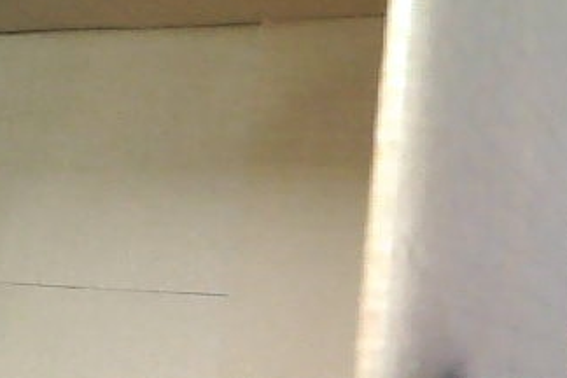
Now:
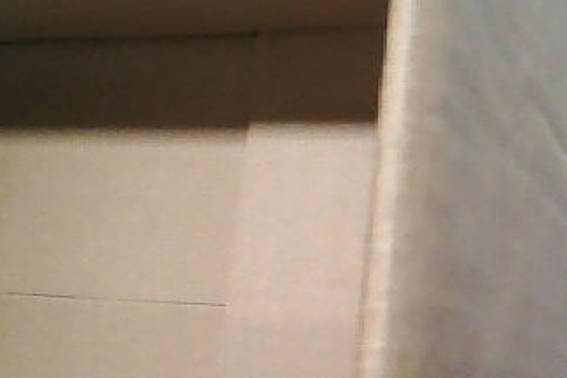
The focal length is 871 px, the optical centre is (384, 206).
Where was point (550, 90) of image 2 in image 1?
[553, 88]
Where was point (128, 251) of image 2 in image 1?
[131, 249]
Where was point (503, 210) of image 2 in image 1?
[505, 209]
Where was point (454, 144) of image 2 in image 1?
[456, 143]
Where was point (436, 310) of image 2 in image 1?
[438, 310]
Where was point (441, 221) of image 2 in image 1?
[443, 220]
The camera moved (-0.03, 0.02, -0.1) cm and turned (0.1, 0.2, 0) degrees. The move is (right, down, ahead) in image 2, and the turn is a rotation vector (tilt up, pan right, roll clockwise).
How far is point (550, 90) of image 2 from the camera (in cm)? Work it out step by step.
Same point in image 1: (553, 88)
Lens distortion: small
Corrected for the turn = (553, 88) rotated by (-0.1, -0.2, 0) degrees = (550, 90)
Shift in x = 550 − 550 = 0 px, too small to triangulate
Depth ≈ 18.6 cm
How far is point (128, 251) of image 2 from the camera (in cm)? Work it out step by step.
Same point in image 1: (131, 249)
Lens distortion: small
Corrected for the turn = (131, 249) rotated by (-0.1, -0.2, 0) degrees = (128, 251)
Shift in x = 128 − 128 = 0 px, too small to triangulate
Depth ≈ 37.2 cm
